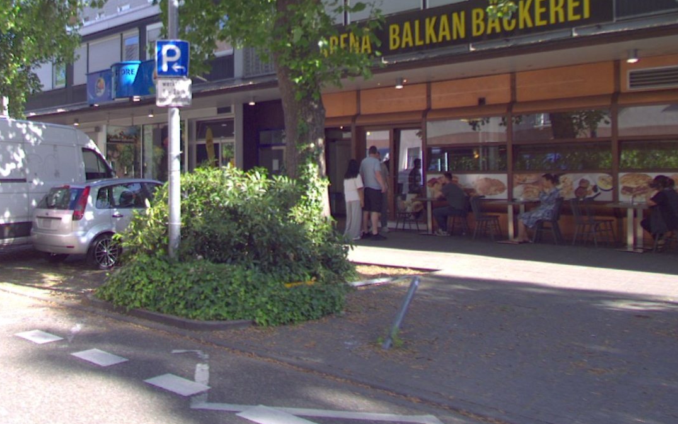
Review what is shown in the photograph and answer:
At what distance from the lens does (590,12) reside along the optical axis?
10.9 meters

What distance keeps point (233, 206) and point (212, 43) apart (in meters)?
3.37

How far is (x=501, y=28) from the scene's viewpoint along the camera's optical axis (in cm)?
1171

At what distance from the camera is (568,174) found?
42.8ft

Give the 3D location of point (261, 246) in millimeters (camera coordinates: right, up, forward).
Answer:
(-910, -387, 7292)

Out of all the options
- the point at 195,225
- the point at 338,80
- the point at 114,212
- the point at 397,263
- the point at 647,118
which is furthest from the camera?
the point at 647,118

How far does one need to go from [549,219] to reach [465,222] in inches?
92.1

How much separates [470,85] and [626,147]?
358cm

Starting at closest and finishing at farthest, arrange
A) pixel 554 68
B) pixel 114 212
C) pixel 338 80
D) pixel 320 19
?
1. pixel 320 19
2. pixel 338 80
3. pixel 114 212
4. pixel 554 68

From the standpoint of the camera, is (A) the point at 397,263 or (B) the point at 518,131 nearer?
(A) the point at 397,263

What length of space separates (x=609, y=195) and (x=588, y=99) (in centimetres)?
179

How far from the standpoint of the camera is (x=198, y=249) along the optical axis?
7.34 metres

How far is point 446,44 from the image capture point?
12.3m

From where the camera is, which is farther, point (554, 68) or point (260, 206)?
point (554, 68)

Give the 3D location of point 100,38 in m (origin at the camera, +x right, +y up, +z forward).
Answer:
(-9.03, 6.39, 22.41)

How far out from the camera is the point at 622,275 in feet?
31.8

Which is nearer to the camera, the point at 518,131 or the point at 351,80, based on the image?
the point at 351,80

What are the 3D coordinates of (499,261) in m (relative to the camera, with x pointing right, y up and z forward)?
(2.53, -0.75, 10.88)

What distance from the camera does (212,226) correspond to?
7040 millimetres

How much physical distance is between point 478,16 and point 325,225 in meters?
5.44

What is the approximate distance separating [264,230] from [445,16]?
691 cm

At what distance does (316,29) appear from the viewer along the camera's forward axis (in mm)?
8319

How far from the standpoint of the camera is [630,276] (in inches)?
370
